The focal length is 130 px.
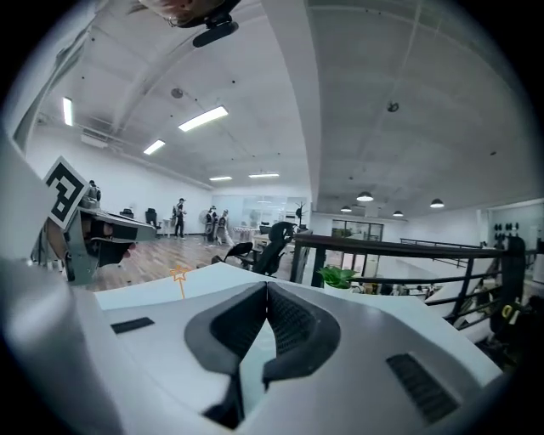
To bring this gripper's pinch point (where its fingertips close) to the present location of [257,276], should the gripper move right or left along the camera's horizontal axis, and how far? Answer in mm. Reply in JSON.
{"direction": "left", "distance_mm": 67}

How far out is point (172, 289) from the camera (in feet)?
1.322

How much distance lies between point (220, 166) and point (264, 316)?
601.5cm

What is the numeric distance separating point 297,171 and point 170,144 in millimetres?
4836

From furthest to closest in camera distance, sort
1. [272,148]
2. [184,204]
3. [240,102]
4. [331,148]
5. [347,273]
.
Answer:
[184,204] → [272,148] → [331,148] → [240,102] → [347,273]

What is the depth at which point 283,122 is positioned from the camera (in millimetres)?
2587

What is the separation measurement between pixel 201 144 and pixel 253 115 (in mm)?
2171

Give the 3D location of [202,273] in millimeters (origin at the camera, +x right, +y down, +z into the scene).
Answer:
(-361, 284, 599)

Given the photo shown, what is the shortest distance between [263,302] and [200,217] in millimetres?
6277

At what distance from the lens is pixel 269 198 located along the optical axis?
5224mm

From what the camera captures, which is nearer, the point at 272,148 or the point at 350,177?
the point at 272,148

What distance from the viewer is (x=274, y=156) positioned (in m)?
4.197

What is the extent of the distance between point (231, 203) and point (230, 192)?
51.7 cm

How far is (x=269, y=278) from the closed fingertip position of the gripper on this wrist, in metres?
0.624

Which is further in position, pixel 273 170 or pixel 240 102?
pixel 273 170

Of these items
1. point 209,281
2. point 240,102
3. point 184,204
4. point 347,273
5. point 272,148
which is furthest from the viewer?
point 184,204

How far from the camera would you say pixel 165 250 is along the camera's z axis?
3.028m

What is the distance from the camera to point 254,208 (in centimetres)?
527.0

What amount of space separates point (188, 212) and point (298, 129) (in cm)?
542.0

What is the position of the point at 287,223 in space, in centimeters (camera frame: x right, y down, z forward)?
(12.4, 2.2, 95.5)

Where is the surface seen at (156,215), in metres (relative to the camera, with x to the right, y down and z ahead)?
(-4.654, -0.198, 4.188)

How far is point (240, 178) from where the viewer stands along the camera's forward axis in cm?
542.5

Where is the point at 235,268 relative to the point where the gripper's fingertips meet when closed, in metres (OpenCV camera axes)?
(-0.218, 0.245, 0.646)

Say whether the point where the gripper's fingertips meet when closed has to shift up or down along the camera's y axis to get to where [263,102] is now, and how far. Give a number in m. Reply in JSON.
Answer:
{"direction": "up", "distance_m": 2.423}

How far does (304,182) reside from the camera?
198.08 inches

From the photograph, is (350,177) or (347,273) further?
(350,177)

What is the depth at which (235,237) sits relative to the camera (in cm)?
528.1
